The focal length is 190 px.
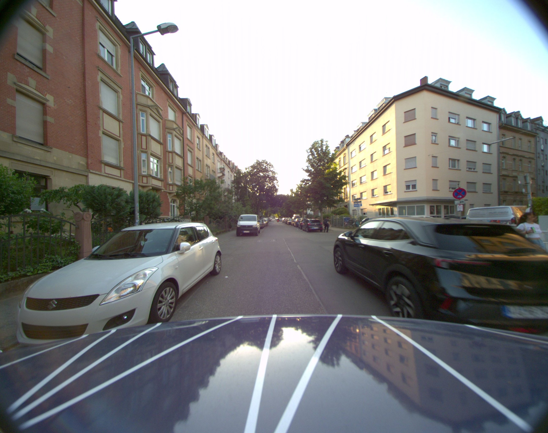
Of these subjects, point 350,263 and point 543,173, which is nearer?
point 350,263

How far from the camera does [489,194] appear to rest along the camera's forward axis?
2702 centimetres

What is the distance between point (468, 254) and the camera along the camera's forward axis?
2.06m

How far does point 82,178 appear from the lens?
1139cm

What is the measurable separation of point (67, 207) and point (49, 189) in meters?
1.15

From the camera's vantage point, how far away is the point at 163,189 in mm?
18566

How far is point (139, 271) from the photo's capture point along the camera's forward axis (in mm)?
2848

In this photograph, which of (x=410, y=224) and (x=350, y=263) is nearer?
(x=350, y=263)

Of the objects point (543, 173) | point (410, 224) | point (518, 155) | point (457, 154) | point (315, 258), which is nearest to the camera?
point (315, 258)

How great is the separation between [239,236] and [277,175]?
2898 cm

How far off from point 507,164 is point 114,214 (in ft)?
153

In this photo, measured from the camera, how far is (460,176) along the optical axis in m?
24.6

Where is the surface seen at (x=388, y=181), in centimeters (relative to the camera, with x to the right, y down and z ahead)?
(1541, -500, 2625)

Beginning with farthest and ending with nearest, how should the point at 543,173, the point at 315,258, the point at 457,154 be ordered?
the point at 543,173, the point at 457,154, the point at 315,258

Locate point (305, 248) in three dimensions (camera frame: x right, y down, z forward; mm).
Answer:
(1602, 1534, 10061)

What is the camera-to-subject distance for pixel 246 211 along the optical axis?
3518 cm

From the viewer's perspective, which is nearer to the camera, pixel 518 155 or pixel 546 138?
pixel 518 155

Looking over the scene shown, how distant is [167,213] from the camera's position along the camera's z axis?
67.1ft

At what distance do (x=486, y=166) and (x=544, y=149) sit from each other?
1865cm

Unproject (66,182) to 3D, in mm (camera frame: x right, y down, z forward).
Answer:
(-11398, -1998, 10518)

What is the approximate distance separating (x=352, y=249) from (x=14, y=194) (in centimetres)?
705

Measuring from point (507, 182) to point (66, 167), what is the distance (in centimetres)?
4987

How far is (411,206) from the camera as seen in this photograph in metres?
23.4
